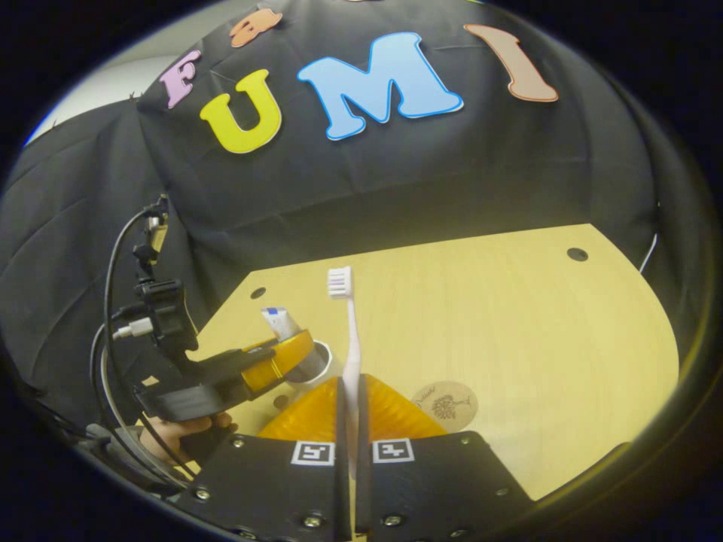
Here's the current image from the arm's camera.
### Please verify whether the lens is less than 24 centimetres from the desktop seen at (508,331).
no

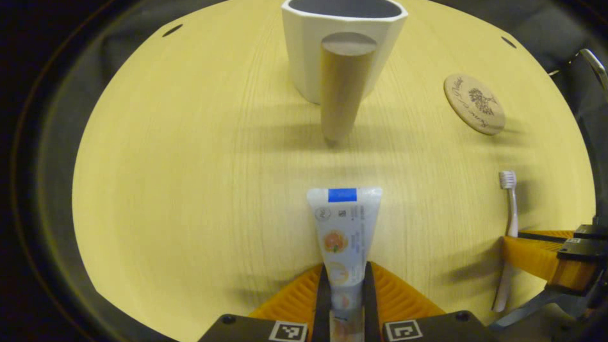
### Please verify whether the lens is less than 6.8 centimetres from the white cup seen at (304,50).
no

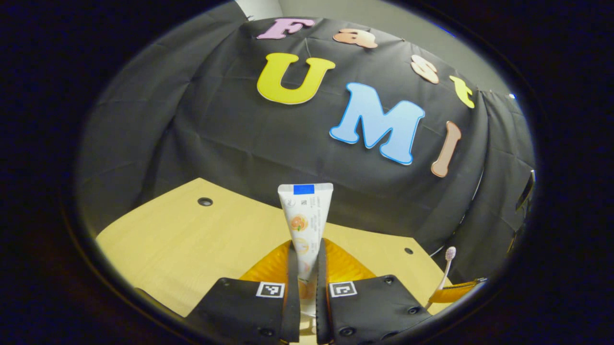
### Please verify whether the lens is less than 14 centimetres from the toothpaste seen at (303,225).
yes

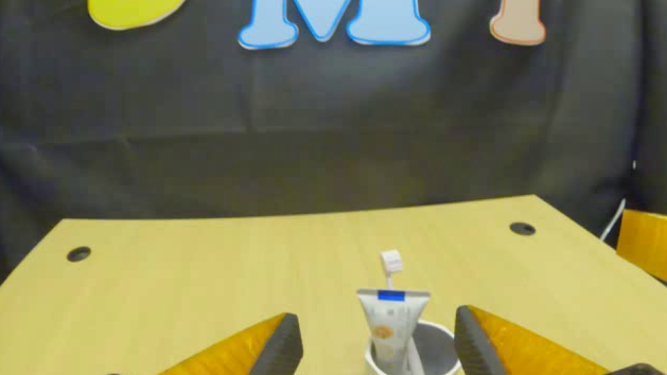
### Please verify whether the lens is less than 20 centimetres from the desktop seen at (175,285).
no

